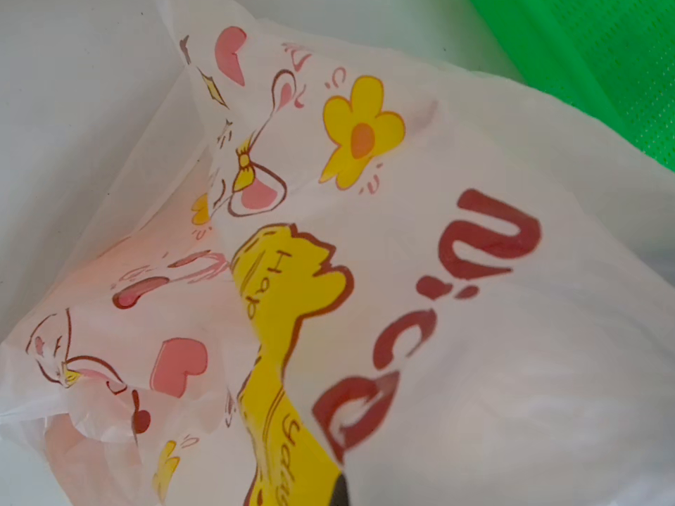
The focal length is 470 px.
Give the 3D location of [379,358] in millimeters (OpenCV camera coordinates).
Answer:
(10, 22, 108)

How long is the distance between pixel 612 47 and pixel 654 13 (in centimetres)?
5.6

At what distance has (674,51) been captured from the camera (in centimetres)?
40.2

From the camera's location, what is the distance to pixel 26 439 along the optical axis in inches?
12.84

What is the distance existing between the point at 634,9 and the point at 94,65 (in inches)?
17.34

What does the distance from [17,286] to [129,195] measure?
87 millimetres

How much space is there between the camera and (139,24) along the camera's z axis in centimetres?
32.7

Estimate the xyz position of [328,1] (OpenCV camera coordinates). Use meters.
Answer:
(-0.006, -0.178, 0.349)

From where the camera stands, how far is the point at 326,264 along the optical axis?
0.133m

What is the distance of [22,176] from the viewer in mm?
319

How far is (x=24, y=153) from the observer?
1.046 ft

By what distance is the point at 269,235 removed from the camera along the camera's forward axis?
0.515 feet

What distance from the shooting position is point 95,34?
32.3cm

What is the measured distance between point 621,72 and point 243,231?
15.28 inches

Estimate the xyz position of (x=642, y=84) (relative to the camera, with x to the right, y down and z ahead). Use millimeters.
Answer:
(273, -142, 396)

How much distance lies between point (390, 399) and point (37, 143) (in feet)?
1.041

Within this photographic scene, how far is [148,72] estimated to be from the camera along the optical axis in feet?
1.081
